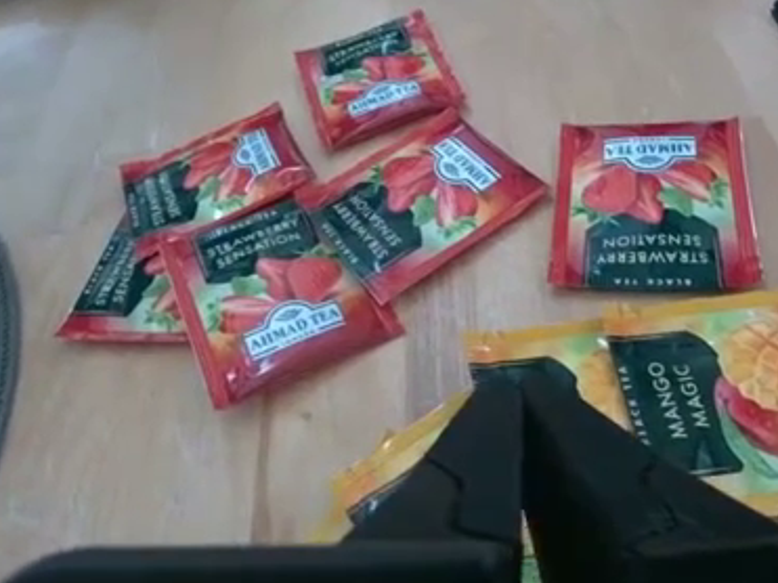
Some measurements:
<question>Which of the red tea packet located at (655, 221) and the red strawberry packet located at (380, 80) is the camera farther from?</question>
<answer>That's the red strawberry packet.</answer>
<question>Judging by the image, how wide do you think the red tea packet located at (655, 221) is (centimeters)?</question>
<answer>I'd put it at 6.4 cm.</answer>
